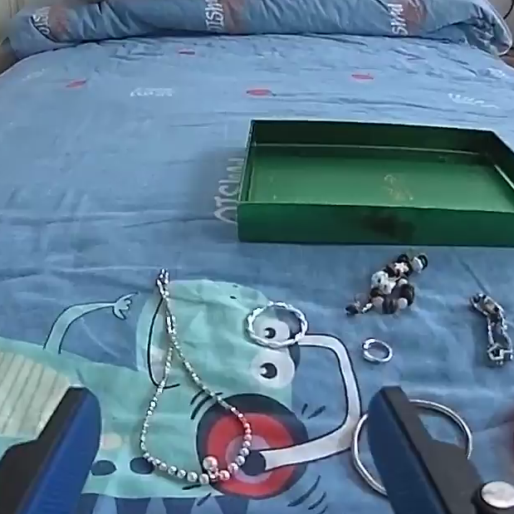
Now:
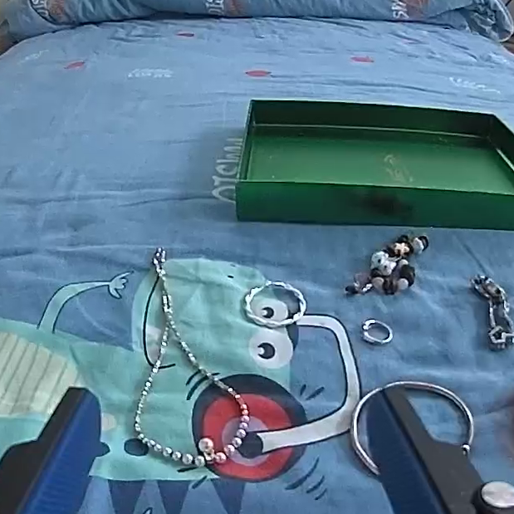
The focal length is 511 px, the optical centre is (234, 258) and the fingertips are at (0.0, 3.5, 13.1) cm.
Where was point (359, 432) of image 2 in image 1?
[360, 450]
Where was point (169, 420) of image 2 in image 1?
[174, 439]
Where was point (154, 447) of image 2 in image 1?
[159, 466]
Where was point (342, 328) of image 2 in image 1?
[343, 347]
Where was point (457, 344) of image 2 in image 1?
[455, 362]
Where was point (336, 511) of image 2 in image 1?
out of view
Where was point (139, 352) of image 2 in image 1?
[144, 372]
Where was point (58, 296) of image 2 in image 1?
[64, 317]
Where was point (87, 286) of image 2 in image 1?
[92, 307]
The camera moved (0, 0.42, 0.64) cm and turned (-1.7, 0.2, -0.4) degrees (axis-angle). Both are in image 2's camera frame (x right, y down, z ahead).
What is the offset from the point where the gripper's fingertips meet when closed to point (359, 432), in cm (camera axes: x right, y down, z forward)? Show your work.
Match in image 1: (360, 450)
Lens distortion: too large to triangulate
Depth ≈ 25.8 cm
Right of the camera ≈ 6.7 cm
Down from the camera ≈ 9.4 cm
From the fingertips = (right, down, depth) − fingertips = (6.7, 9.4, 25.8) − (0.0, 3.5, 13.1) = (6.7, 5.9, 12.7) cm
Between the fingers? no
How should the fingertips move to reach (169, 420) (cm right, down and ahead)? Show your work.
Match in image 1: (174, 439)
Lens distortion: small
Corrected for the turn = (174, 439) rotated by (1.7, -0.2, 0.4) degrees = (172, 422)
Disparity in x = 172 − 169 = 3 px, too small to triangulate
Depth ≈ 26.9 cm
Right of the camera ≈ -3.6 cm
Down from the camera ≈ 8.9 cm
From the fingertips = (right, down, depth) − fingertips = (-3.6, 8.9, 26.9) − (0.0, 3.5, 13.1) = (-3.6, 5.4, 13.8) cm
Between the fingers? no
